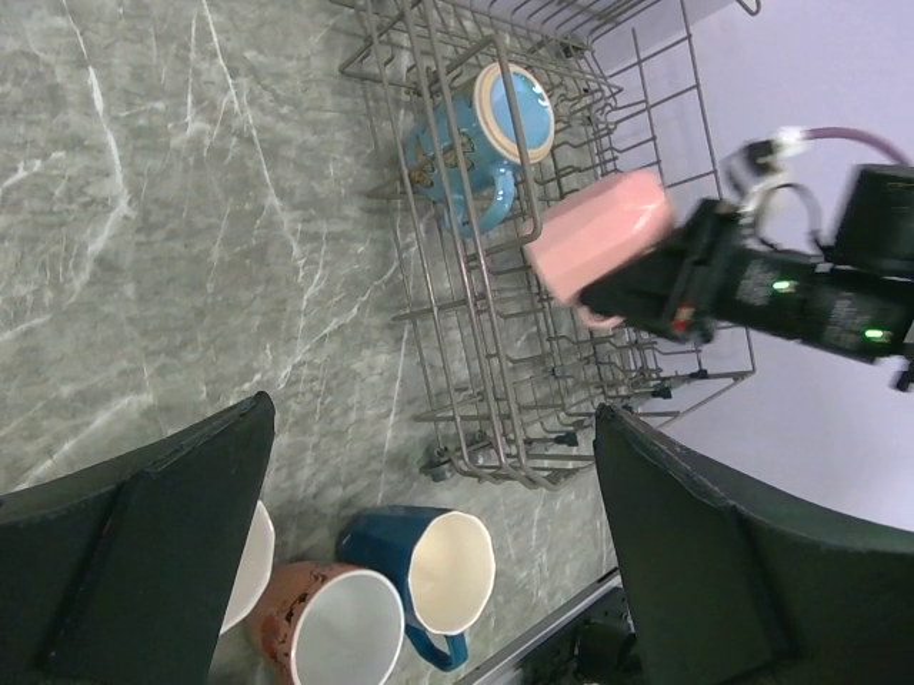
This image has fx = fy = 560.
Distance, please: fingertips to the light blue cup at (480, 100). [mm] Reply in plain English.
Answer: About 342 mm straight-line.
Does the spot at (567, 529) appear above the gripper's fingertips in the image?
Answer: No.
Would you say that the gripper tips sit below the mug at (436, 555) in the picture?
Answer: No.
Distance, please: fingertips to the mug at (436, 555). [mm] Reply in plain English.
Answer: About 296 mm straight-line.
